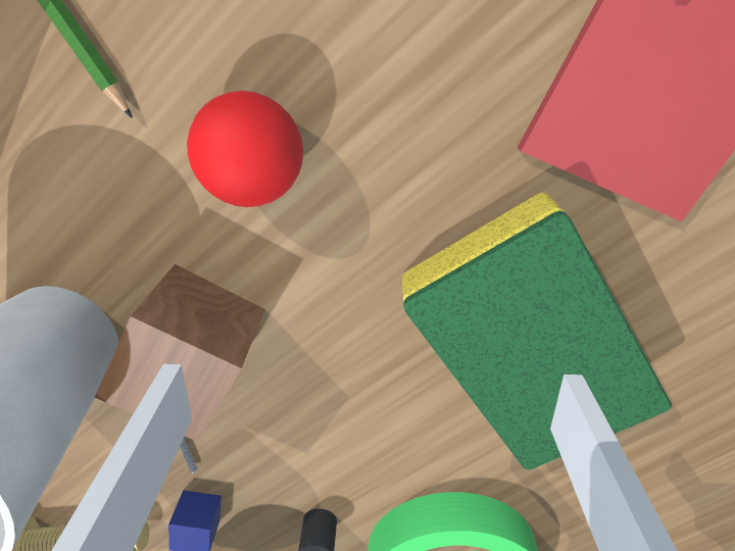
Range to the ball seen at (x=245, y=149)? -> 16.2 cm.
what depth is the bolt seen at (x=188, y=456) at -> The camera is 26.9 cm from the bolt seen at (x=188, y=456).
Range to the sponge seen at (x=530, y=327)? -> That's 20.0 cm.
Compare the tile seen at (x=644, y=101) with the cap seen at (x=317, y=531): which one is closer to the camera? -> That's the tile.
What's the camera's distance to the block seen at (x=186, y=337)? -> Looks like 19.2 cm.
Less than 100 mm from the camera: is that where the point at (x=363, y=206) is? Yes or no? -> no
